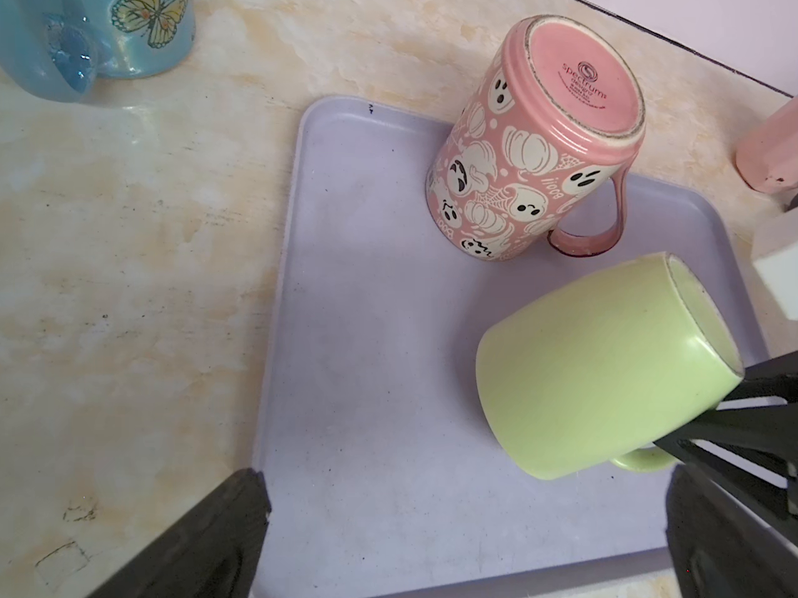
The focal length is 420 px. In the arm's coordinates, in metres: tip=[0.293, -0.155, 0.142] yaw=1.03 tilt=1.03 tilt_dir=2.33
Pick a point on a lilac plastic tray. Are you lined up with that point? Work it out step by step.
Lilac plastic tray: at (415, 530)
Going straight down, the gripper lands at: (354, 499)
Error right in the picture ≈ 0.031 m
Error up in the picture ≈ -0.013 m
Picture right, in the arm's axes = (cos(yaw), sin(yaw)) = (cos(1.03), sin(1.03)) = (0.515, 0.857)
Picture up, in the arm's axes = (-sin(yaw), cos(yaw)) = (-0.857, 0.515)
Move = error right * picture right + error up * picture up = 0.031 * (0.515, 0.857) + (-0.013) * (-0.857, 0.515) = (0.027, 0.020) m
New position = tip + move = (0.293, -0.155) + (0.027, 0.020) = (0.320, -0.135) m
Distance to move = sqrt(0.027^2 + 0.020^2) = 0.034 m
Lined up (within 0.02 m)? 0.034 >= 0.02, so no
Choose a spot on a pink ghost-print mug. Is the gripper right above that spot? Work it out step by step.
Pink ghost-print mug: at (549, 127)
Going straight down, the gripper lands at: (354, 499)
Error right in the picture ≈ 0.050 m
Error up in the picture ≈ 0.137 m
Picture right, in the arm's axes = (cos(yaw), sin(yaw)) = (cos(1.03), sin(1.03)) = (0.515, 0.857)
Picture up, in the arm's axes = (-sin(yaw), cos(yaw)) = (-0.857, 0.515)
Move = error right * picture right + error up * picture up = 0.050 * (0.515, 0.857) + 0.137 * (-0.857, 0.515) = (-0.092, 0.113) m
New position = tip + move = (0.293, -0.155) + (-0.092, 0.113) = (0.201, -0.042) m
Distance to move = sqrt((-0.092)^2 + 0.113^2) = 0.146 m
Lined up (within 0.02 m)? 0.146 >= 0.02, so no
